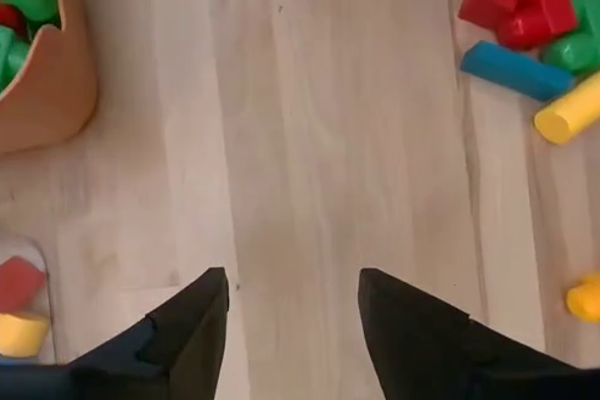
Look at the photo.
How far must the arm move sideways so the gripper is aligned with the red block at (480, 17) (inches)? right: 6.2 in
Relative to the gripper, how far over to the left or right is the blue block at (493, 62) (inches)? right: 6.4 in
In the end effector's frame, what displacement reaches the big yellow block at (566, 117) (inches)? right: 8.2 in; up: 1.2 in; forward: 7.5 in
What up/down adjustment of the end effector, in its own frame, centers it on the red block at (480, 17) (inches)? up: 4.0 in
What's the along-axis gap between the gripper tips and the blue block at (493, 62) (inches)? ~8.5 in
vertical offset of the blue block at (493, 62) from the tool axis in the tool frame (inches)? up: 2.7 in
